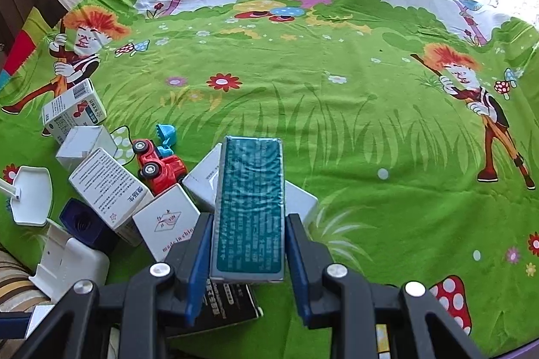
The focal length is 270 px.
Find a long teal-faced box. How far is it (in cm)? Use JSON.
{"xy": [248, 211], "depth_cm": 11.2}
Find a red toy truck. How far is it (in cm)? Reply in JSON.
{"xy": [160, 165], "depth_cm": 18.9}
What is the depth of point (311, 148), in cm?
22.6
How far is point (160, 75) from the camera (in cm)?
30.6
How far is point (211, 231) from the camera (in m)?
0.108
